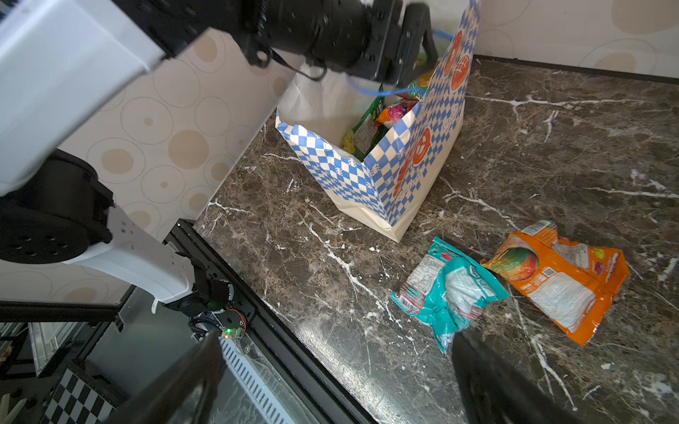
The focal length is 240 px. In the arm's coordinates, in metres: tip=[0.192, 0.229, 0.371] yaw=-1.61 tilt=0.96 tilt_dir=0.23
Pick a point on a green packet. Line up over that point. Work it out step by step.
Green packet: at (449, 289)
Going straight down, the gripper lands at: (415, 335)
Offset right in the image ≈ 0.063 m
Offset up in the image ≈ 0.063 m
Image right, in the arm's axes = (cos(yaw), sin(yaw)) = (cos(-1.61), sin(-1.61)) = (-0.039, -0.999)
Image up, in the arm's axes = (-sin(yaw), cos(yaw)) = (0.999, -0.039)
Move = offset right · image right + offset up · image up = 0.063 · (-0.039, -0.999) + 0.063 · (0.999, -0.039) = (0.060, -0.065) m
Goal = tip + move = (0.192, 0.229) + (0.060, -0.065) = (0.252, 0.164) m
Length of the move = √(0.060² + (-0.065)²) = 0.088 m
Lined up before the move (within 0.02 m)? 0.088 ≥ 0.02, so no
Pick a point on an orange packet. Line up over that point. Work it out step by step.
Orange packet: at (569, 276)
Going straight down, the gripper lands at: (415, 335)
Offset right in the image ≈ 0.210 m
Offset up in the image ≈ 0.069 m
Image right, in the arm's axes = (cos(yaw), sin(yaw)) = (cos(-1.61), sin(-1.61)) = (-0.039, -0.999)
Image up, in the arm's axes = (-sin(yaw), cos(yaw)) = (0.999, -0.039)
Move = offset right · image right + offset up · image up = 0.210 · (-0.039, -0.999) + 0.069 · (0.999, -0.039) = (0.061, -0.212) m
Goal = tip + move = (0.192, 0.229) + (0.061, -0.212) = (0.253, 0.017) m
Length of the move = √(0.061² + (-0.212)²) = 0.221 m
Lined up before the move (within 0.02 m)? 0.221 ≥ 0.02, so no
